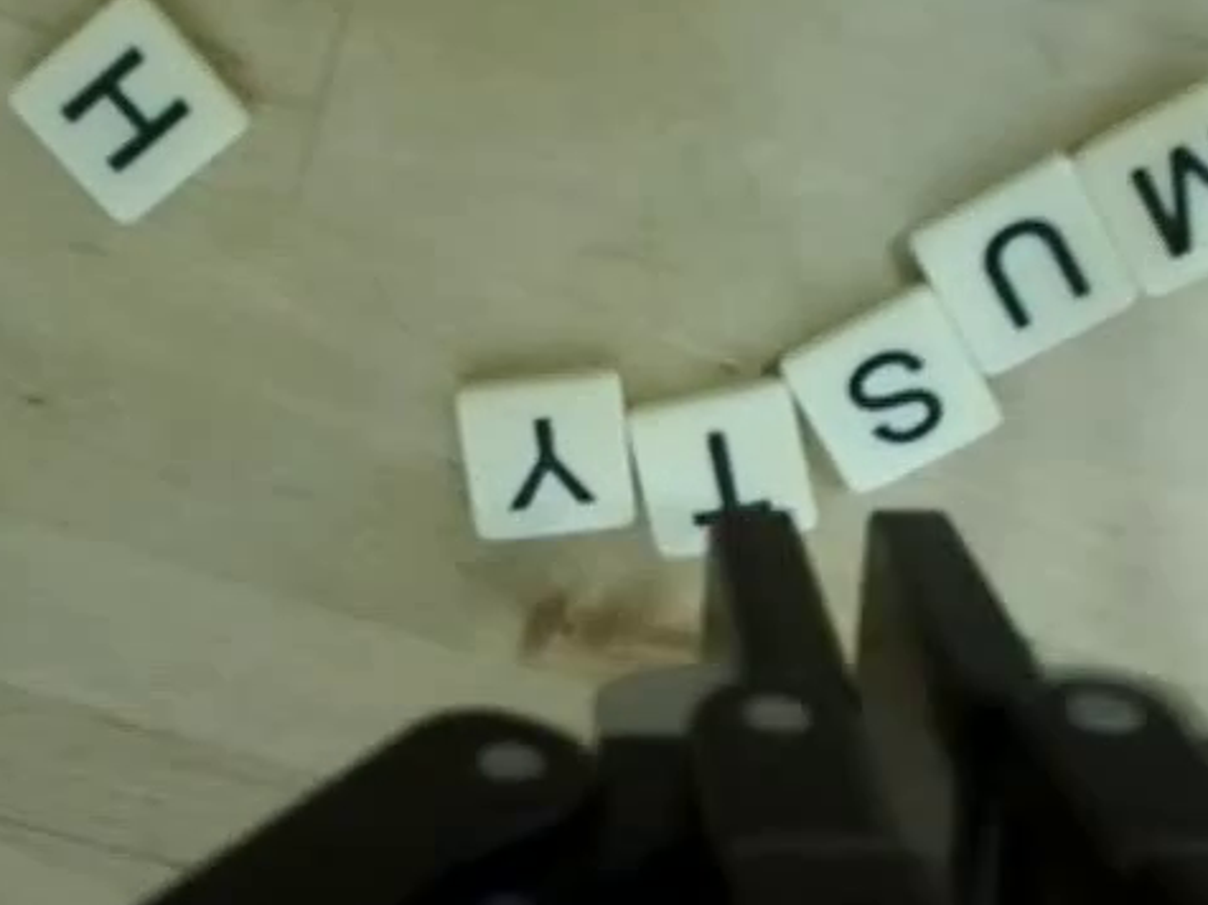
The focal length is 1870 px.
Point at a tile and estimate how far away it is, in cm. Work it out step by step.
Location: (130, 113)
Edge pixels: (68, 38), (190, 179)
Size in pixels = √((190 - 68)² + (179 - 38)²) = 186 px
Actual size ≈ 1.9 cm
Depth = focal length · actual size / size in pixels = 1870 · 1.9 / 186 = 19.1 cm
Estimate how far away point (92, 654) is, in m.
0.228
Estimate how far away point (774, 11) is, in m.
0.192
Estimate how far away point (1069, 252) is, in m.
0.198
